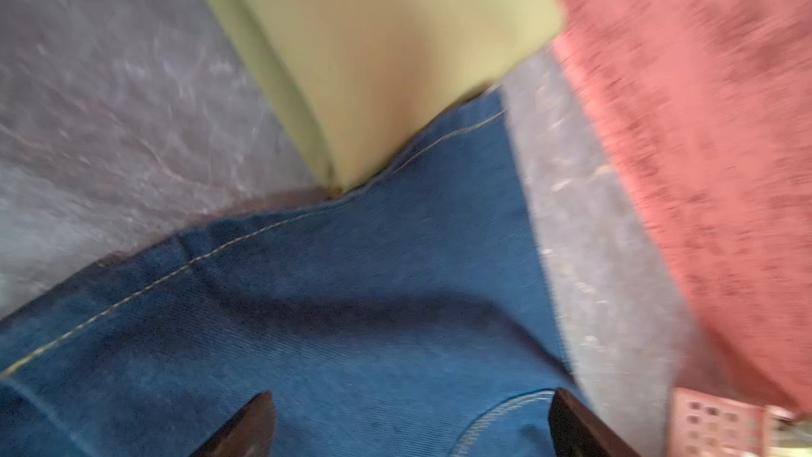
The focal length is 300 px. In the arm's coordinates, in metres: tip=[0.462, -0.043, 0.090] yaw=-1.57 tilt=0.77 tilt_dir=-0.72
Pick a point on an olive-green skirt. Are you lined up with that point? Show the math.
Olive-green skirt: at (379, 63)
Spot straight below the gripper: (341, 354)
Error right in the image ≈ 0.009 m
Error up in the image ≈ 0.132 m
Image right, in the arm's axes = (cos(yaw), sin(yaw)) = (cos(-1.57), sin(-1.57)) = (0.001, -1.000)
Image up, in the arm's axes = (-sin(yaw), cos(yaw)) = (1.000, 0.001)
Move = error right × image right + error up × image up = 0.009 × (0.001, -1.000) + 0.132 × (1.000, 0.001) = (0.132, -0.009) m
Goal = tip + move = (0.462, -0.043) + (0.132, -0.009) = (0.594, -0.052) m
Length of the move = √(0.132² + (-0.009)²) = 0.132 m
Lined up (within 0.02 m)? 0.132 ≥ 0.02, so no
